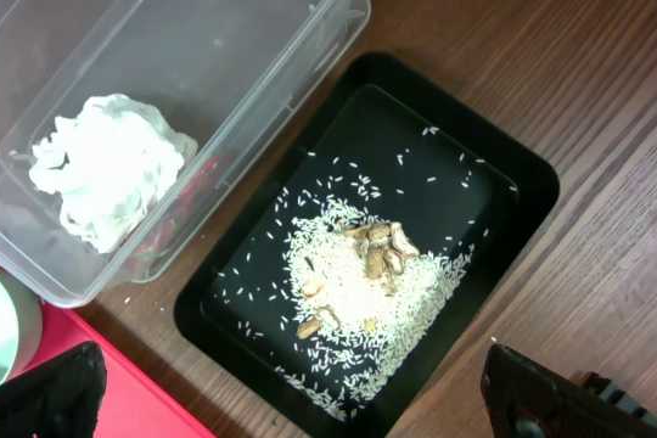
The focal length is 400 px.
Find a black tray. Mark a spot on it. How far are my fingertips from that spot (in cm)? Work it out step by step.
Where the fingertips would meet: pixel (292, 363), depth ≈ 9.5 cm
Black tray: pixel (385, 104), depth ≈ 33.7 cm
Ahead = object depth − fingertip depth = 33.7 − 9.5 = 24.2 cm
Right of the fingertips ≈ 7.9 cm
Down from the fingertips ≈ -13.2 cm
Distance = √(ahead² + right² + down²) = √(24.2² + 7.9² + (-13.2)²) = 28.7 cm
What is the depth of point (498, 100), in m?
0.34
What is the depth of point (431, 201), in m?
0.33
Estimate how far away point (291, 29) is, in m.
0.34
